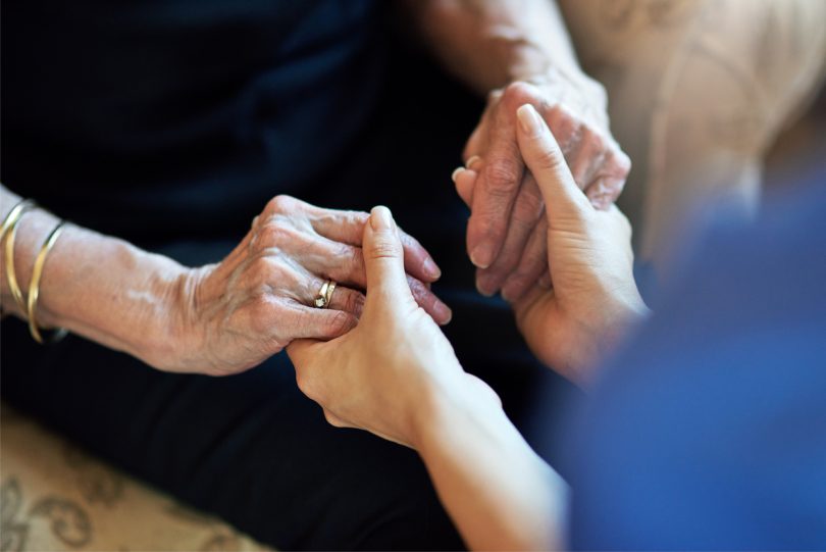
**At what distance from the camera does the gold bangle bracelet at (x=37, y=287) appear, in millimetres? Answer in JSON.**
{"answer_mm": 587}

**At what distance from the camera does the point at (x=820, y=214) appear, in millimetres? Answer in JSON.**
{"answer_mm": 450}

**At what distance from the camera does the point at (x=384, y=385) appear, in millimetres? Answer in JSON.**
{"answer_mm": 502}

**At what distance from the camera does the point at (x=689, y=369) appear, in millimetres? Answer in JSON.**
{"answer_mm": 466}

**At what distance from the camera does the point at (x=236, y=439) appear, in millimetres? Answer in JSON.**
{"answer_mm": 601}

